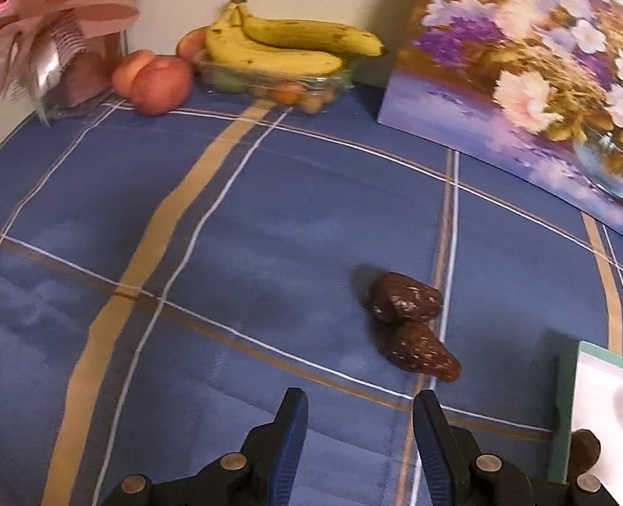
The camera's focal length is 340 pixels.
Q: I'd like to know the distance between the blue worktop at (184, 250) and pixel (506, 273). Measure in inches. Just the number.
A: 10.7
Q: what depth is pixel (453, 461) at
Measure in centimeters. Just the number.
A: 6.4
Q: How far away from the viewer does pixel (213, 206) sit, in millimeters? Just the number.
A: 280
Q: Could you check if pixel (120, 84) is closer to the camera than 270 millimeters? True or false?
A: False.
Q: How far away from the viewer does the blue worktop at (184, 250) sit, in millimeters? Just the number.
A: 254
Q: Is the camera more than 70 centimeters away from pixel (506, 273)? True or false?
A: False.
